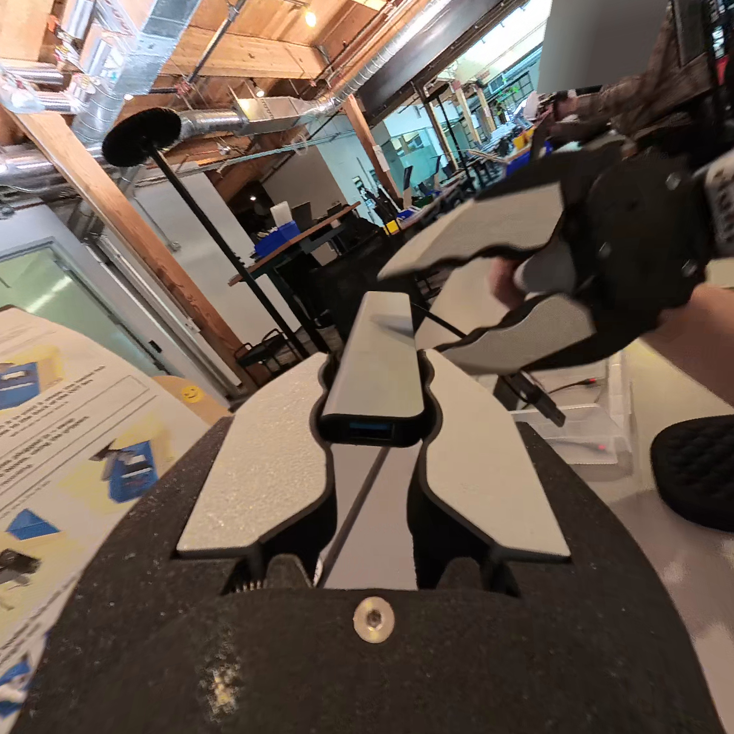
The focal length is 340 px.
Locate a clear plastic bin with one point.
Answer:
(589, 430)

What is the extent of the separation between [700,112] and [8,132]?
431.1cm

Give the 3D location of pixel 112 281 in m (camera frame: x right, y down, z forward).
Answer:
(-2.647, -0.884, 3.750)

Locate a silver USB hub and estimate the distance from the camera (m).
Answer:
(379, 368), 0.113 m

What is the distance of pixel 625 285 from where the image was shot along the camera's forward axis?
0.159 meters

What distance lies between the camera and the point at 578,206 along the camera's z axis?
16.2cm

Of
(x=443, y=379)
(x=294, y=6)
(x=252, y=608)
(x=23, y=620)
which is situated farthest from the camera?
(x=294, y=6)

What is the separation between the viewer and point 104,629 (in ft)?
0.168

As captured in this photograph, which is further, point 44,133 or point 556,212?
point 44,133

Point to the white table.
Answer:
(700, 633)

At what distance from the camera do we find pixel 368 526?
49.9 cm

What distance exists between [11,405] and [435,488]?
47.8 cm

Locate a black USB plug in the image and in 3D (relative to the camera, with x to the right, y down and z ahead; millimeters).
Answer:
(545, 405), at (189, 42, 350)

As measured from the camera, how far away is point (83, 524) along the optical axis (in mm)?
339

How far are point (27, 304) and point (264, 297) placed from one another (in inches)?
144.86

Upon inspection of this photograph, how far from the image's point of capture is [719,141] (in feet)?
4.576

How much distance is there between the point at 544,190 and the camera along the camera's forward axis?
0.159m

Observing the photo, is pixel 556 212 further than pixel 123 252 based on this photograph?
No

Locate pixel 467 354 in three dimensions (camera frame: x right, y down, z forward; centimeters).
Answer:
(5.0, -0.5, 16.5)

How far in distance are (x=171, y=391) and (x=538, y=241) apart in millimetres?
447

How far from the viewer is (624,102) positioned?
1.532 metres
